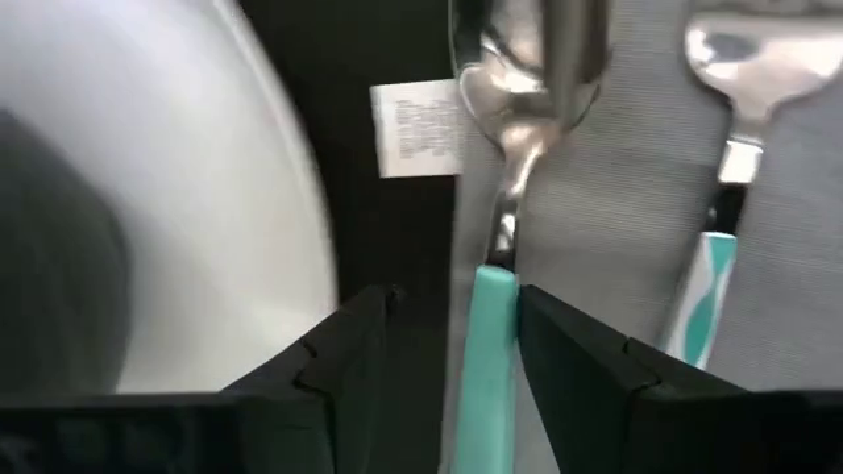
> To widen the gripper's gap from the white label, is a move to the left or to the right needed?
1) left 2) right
2
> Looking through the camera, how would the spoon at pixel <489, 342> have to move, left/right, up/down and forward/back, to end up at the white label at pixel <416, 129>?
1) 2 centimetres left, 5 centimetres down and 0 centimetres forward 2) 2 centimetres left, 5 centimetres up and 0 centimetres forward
2
